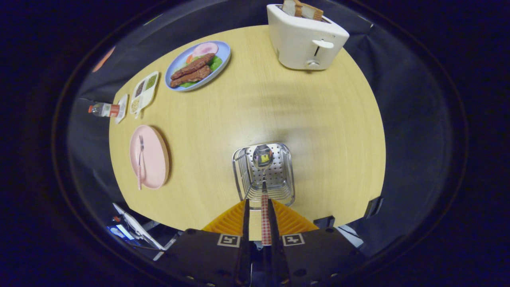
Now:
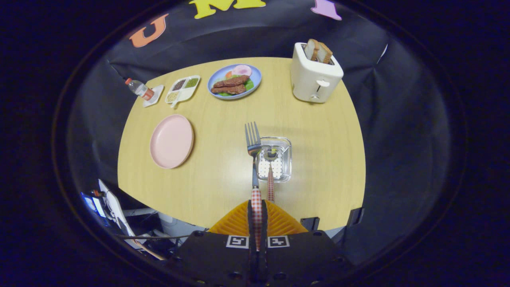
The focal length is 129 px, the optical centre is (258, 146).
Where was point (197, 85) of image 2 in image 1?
[157, 82]
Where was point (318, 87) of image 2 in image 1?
[317, 49]
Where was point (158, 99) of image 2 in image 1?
[126, 112]
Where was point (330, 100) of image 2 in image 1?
[332, 66]
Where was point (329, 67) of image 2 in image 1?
[324, 24]
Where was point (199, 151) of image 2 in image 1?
[177, 161]
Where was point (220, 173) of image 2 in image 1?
[209, 185]
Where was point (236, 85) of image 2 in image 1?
[198, 69]
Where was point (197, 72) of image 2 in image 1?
[156, 68]
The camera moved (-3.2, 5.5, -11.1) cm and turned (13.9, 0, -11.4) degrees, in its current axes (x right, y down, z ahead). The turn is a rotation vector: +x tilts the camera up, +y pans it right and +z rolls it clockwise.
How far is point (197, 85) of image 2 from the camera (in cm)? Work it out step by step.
In image 1: (157, 82)
Lens distortion: too large to triangulate
Estimated depth ≈ 44.6 cm
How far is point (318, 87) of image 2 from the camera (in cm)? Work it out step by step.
In image 1: (317, 49)
Lens distortion: too large to triangulate
Estimated depth ≈ 30.3 cm
